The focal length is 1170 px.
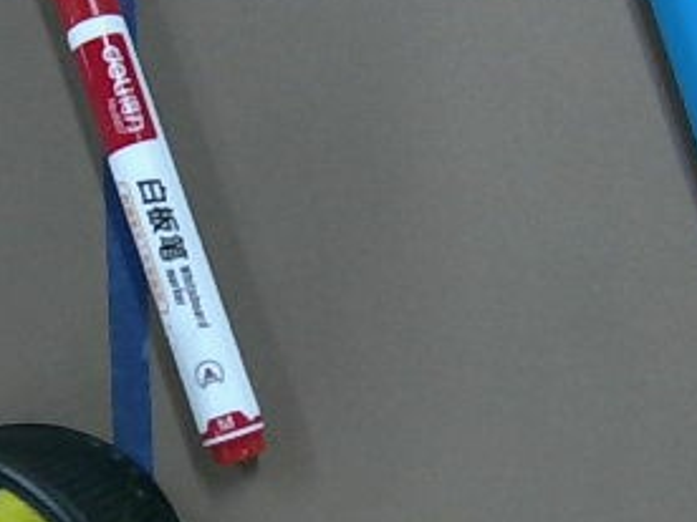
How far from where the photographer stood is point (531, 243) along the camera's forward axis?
28.9 cm

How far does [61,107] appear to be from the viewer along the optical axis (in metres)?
0.29

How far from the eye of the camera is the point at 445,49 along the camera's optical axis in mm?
293

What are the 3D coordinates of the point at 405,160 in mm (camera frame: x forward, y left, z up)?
(290, -14, 25)

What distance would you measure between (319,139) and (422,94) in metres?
0.03

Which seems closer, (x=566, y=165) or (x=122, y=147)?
(x=122, y=147)

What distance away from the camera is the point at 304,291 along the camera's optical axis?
286 mm

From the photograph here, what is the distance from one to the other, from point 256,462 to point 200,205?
0.07m

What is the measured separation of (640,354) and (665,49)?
7.5cm

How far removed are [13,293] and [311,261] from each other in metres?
0.07

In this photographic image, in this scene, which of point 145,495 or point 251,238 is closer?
point 145,495

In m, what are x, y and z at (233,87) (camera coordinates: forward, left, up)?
(0.291, 0.029, 0.043)

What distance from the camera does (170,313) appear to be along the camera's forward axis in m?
0.27

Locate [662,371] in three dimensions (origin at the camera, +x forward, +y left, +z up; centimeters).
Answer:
(28.7, -7.5, -2.7)

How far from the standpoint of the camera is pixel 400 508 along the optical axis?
28.2cm

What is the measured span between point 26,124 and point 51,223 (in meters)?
0.03

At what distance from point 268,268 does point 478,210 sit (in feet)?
0.17

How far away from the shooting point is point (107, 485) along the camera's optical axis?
24.0 centimetres

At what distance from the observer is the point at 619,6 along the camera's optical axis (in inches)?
11.62

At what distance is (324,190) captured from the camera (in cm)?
28.9
